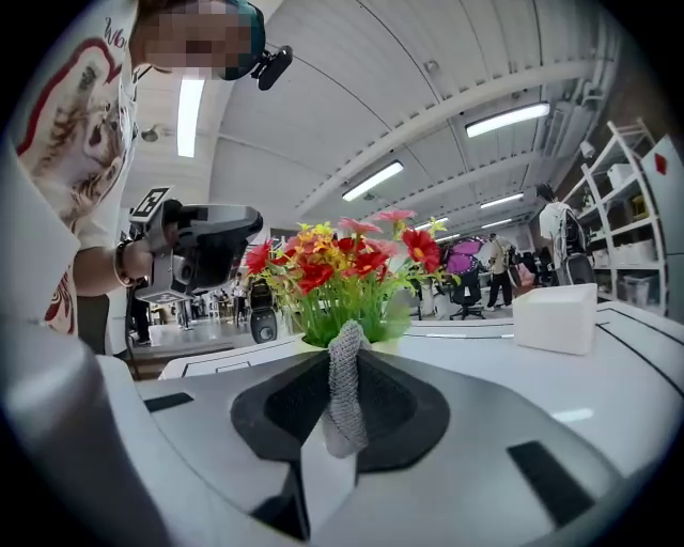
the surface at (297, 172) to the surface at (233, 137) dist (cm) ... 120
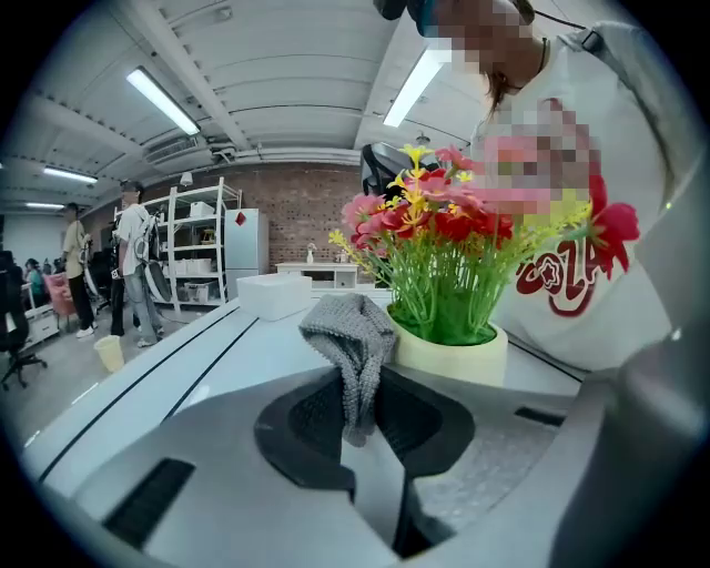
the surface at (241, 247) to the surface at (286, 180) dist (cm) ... 147
